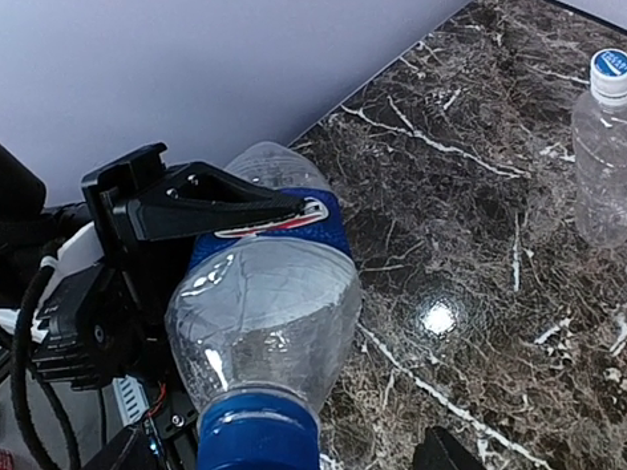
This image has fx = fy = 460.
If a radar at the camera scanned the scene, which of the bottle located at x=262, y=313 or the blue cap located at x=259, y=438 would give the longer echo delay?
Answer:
The bottle.
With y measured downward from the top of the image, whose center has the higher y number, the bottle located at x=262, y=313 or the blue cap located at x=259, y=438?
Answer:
The blue cap.
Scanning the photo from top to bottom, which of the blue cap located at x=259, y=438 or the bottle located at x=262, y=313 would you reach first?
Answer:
The bottle.
